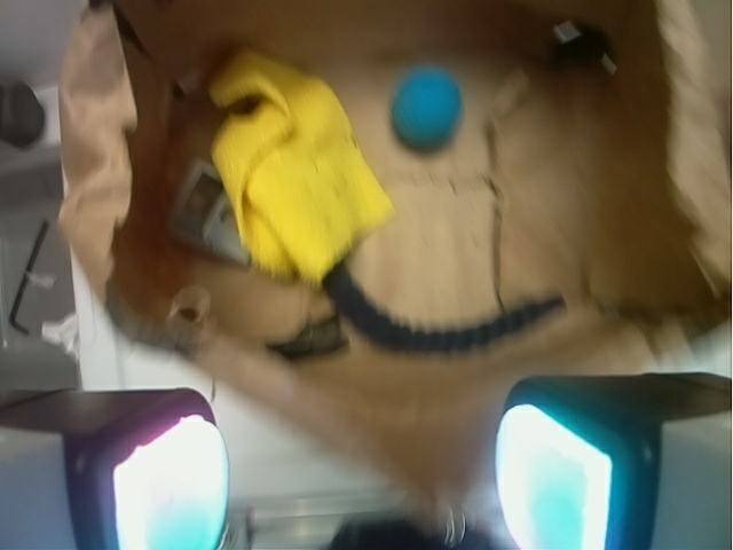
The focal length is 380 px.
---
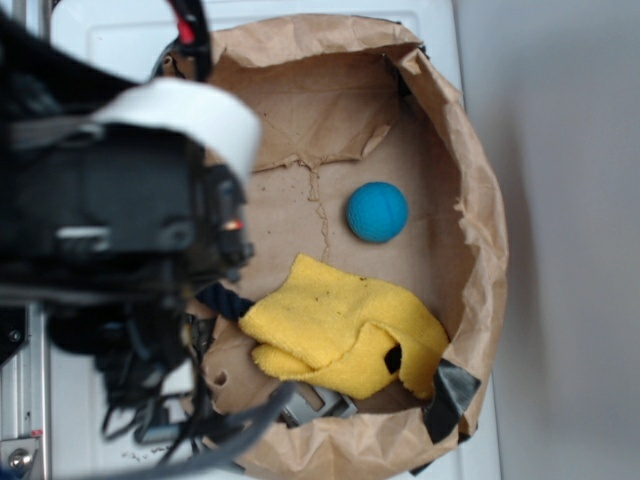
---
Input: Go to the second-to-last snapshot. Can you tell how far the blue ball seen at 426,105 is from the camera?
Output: about 221 mm
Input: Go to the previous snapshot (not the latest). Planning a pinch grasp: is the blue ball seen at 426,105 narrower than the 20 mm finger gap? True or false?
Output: false
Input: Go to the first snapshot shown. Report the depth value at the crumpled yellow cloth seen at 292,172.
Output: about 213 mm
